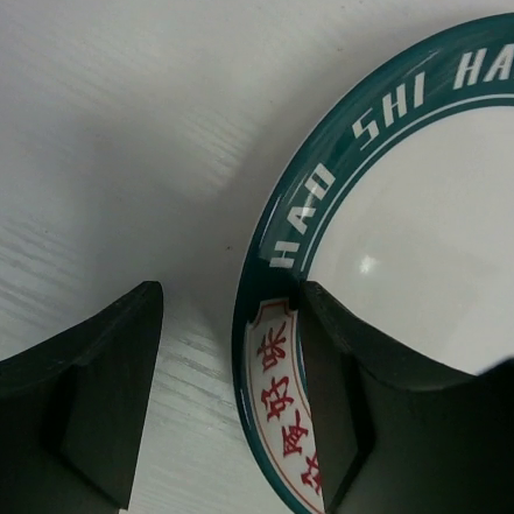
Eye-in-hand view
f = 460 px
the plate near 445,202 L/R	Right
estimated depth of the plate near 445,202	15.3 centimeters
